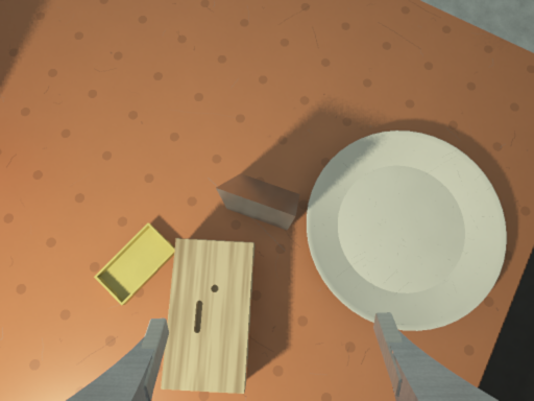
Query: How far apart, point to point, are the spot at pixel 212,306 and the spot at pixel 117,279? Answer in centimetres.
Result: 9.8
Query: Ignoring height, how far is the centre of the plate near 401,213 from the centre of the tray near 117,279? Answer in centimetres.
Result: 23.8
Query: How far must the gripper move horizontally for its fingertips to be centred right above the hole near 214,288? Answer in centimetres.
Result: 4.1
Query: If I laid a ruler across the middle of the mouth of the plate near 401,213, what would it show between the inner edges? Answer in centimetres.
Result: 17.3
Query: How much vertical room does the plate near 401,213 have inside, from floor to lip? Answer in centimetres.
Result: 1.2
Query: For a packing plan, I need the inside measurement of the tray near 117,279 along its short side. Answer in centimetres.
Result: 3.2
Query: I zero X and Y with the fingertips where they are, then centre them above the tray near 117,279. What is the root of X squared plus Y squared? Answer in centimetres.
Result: 11.6
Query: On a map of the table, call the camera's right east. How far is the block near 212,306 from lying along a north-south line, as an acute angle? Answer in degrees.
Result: 1
